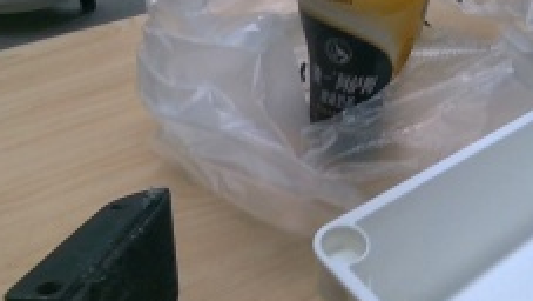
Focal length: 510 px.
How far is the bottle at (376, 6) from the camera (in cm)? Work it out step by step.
Physical span ≈ 5.5 cm
Edges: (301, 15), (427, 1)
Span in pixels = √((427 - 301)² + (15 - 1)²) = 127 px
Depth = focal length · physical span / span in pixels = 510 · 5.5 / 127 = 22.1 cm
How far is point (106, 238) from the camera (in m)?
0.078
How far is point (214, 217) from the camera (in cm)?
28.7
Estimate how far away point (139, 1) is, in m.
1.781
